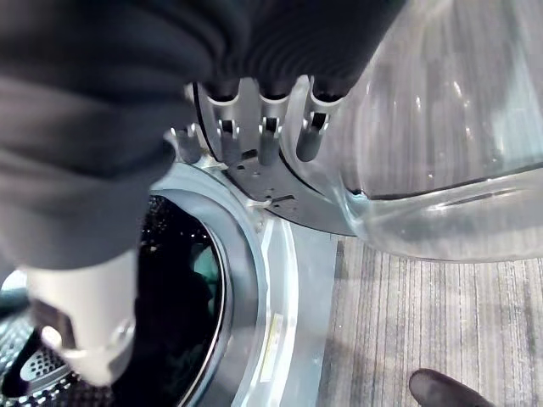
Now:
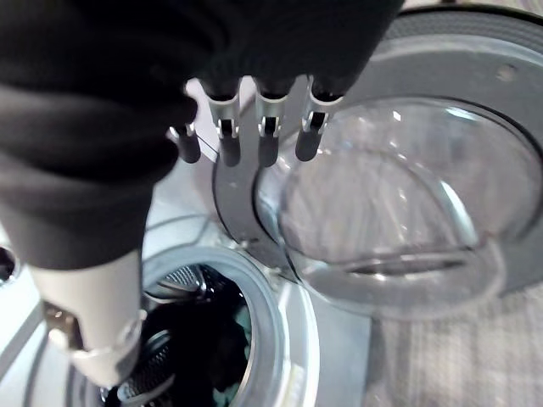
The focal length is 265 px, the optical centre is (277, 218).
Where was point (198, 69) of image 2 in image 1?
on the gripper
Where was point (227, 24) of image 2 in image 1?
on the gripper
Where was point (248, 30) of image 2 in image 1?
on the gripper
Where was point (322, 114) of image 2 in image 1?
on the gripper
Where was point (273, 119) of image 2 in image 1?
on the gripper
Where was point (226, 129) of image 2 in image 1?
on the gripper
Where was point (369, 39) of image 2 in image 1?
on the gripper
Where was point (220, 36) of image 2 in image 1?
on the gripper
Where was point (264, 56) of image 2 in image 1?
on the gripper
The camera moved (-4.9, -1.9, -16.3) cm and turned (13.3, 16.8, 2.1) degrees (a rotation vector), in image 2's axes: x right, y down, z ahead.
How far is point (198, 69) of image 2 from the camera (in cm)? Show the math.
Match in image 1: it moves with the camera, so can't triangulate
Depth ≈ 8.2 cm
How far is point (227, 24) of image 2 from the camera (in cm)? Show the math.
Match in image 1: it moves with the camera, so can't triangulate
Depth ≈ 6.3 cm
